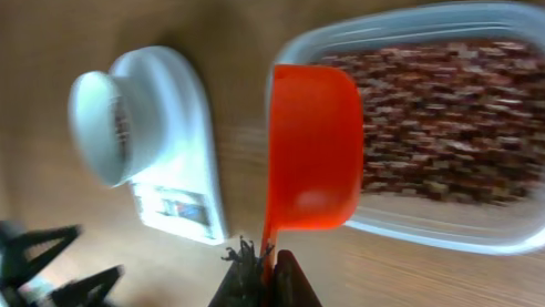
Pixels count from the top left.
the orange scoop longest visible dimension:
4.8 cm
the orange scoop - width:
2.6 cm
real distance the container at 512,229 to the orange scoop at 315,103:
13.2 cm
